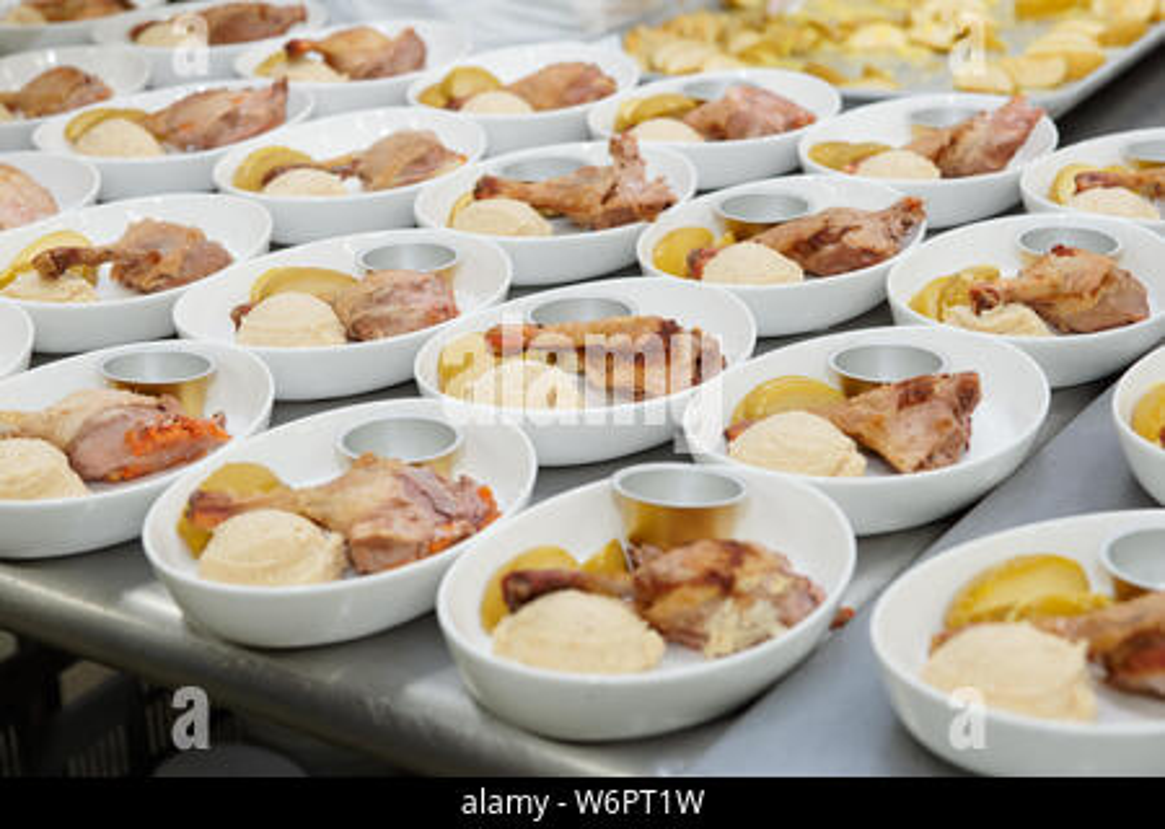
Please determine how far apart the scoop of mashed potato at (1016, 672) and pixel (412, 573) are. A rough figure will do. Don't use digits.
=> thirty-four centimetres
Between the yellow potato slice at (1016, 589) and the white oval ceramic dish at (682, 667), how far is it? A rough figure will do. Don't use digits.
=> eighteen centimetres
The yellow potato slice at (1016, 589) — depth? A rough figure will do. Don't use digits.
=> one hundred nineteen centimetres
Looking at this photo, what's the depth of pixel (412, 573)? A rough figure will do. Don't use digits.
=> one hundred twenty-three centimetres
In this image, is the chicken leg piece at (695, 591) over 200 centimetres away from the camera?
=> no
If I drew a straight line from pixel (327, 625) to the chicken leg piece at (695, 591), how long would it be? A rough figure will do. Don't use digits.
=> twenty-one centimetres
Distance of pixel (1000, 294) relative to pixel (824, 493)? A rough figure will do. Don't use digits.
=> thirty-three centimetres
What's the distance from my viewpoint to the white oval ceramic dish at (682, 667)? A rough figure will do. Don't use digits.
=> one hundred nineteen centimetres
